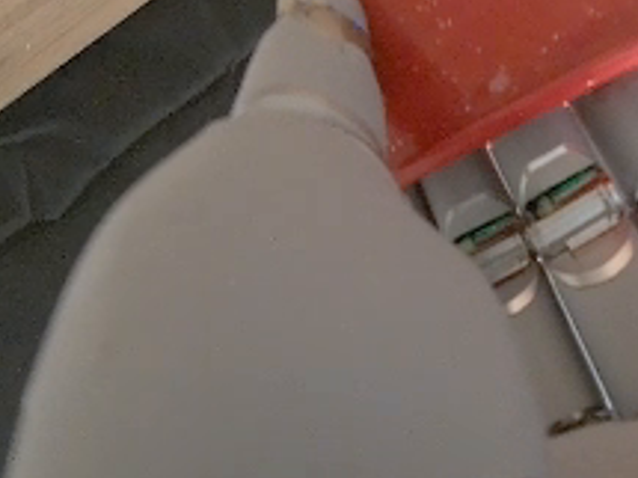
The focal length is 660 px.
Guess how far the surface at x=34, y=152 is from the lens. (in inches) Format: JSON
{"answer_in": 30.3}
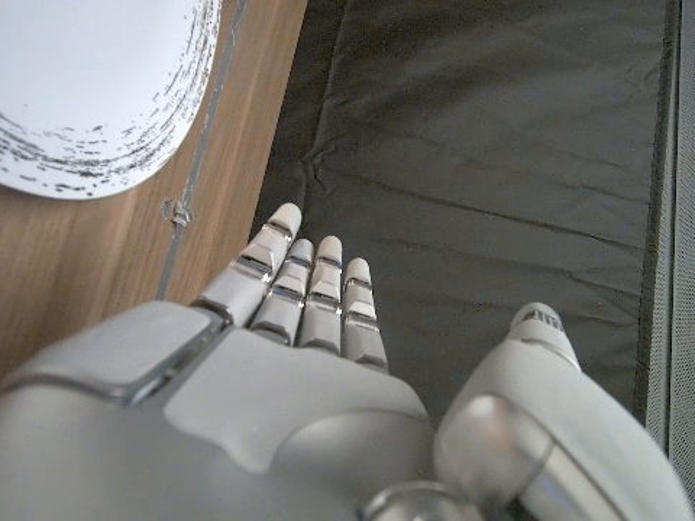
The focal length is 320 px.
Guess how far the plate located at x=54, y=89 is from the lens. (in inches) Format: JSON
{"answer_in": 6.0}
